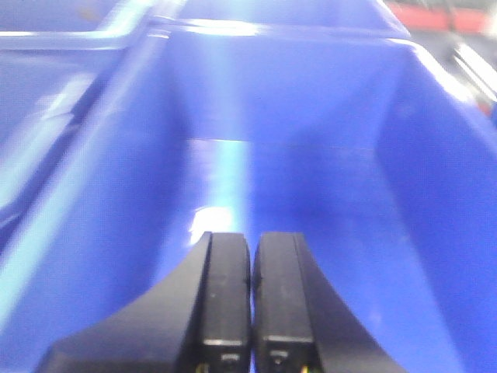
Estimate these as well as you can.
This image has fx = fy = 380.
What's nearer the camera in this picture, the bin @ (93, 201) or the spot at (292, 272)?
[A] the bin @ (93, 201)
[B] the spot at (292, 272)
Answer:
B
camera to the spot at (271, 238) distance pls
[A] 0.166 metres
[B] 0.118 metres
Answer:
B
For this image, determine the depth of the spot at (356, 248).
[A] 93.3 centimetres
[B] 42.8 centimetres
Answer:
B
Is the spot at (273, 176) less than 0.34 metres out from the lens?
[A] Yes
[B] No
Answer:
B
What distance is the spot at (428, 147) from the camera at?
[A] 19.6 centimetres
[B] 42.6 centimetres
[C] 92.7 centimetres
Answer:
B
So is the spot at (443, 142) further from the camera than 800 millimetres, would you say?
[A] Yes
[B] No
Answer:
B
